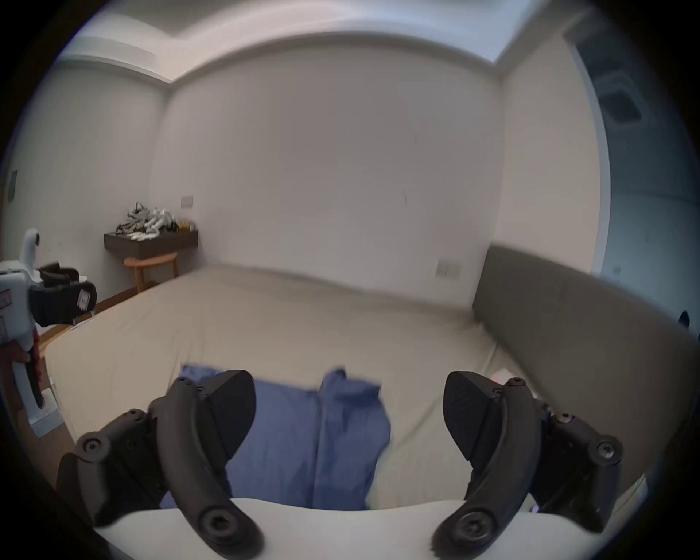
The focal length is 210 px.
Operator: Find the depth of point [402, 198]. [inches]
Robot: 48.3
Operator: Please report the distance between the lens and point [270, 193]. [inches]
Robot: 51.4
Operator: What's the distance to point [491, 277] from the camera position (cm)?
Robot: 111.6
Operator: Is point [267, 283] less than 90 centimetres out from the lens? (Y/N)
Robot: N
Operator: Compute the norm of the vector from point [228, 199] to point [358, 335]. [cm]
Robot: 138.8
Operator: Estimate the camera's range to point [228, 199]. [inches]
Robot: 53.1
